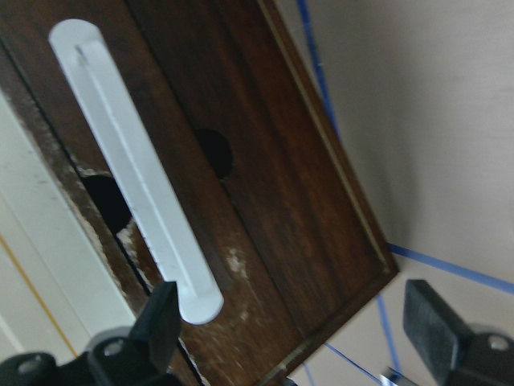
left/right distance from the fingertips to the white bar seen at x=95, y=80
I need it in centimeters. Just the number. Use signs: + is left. 11.0
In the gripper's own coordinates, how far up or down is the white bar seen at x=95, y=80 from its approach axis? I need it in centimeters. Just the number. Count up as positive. 8.9
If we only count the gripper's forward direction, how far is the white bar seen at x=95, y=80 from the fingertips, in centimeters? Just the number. 7.4
